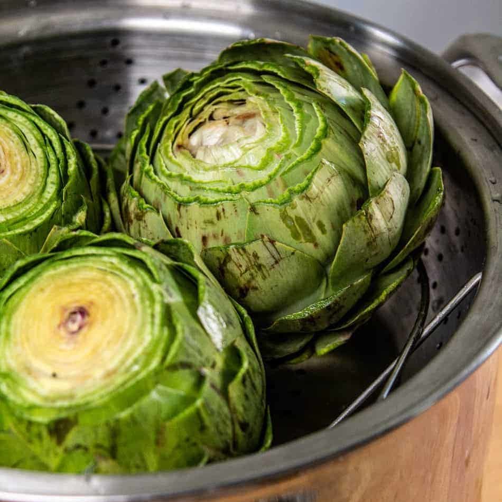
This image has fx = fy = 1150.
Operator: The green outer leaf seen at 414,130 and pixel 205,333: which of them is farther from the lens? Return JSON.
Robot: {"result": "green outer leaf seen at 414,130"}
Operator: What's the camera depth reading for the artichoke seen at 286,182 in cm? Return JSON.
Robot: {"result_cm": 35.6}
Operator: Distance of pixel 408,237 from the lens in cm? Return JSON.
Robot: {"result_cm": 37.1}
